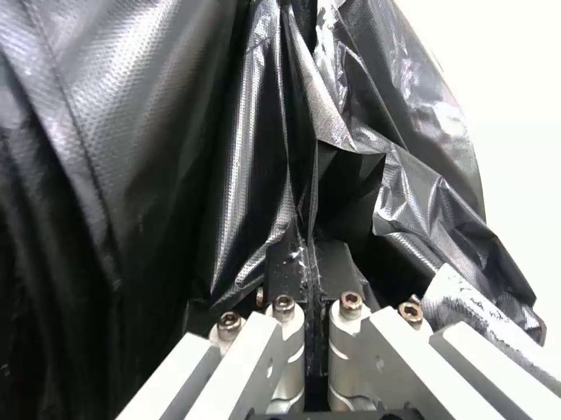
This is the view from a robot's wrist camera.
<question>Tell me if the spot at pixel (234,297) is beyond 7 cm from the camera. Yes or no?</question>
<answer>yes</answer>
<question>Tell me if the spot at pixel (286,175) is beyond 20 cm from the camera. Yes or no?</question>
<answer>no</answer>
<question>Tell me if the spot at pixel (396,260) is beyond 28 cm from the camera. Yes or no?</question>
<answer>no</answer>
